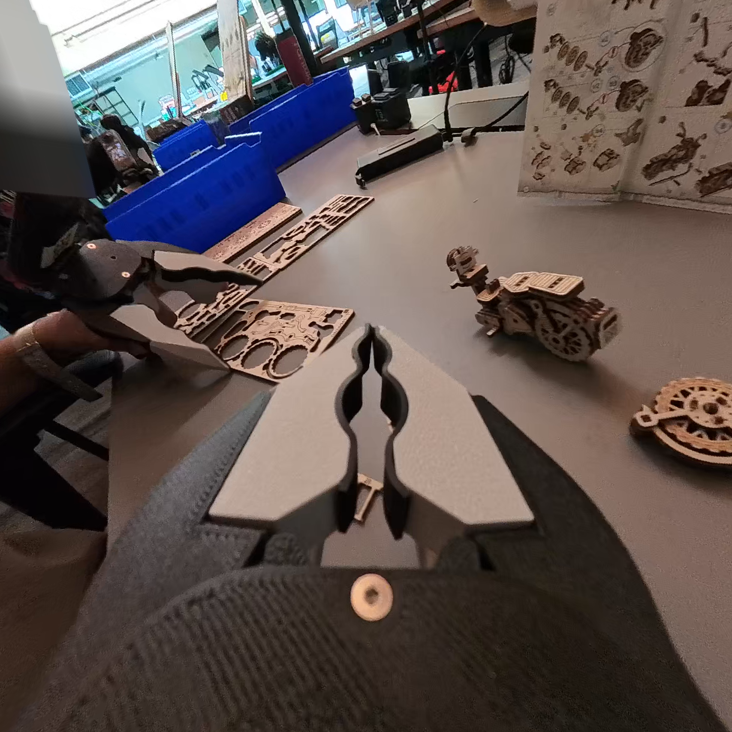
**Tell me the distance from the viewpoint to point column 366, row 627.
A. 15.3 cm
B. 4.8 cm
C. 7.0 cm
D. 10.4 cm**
B.

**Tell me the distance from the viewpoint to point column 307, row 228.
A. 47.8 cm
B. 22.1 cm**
A.

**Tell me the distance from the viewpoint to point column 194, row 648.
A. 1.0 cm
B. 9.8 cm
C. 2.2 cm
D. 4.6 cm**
D.

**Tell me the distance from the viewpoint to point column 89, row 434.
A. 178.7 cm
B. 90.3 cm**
A.

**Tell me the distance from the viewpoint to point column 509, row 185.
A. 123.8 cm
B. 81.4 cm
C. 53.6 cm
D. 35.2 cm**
D.

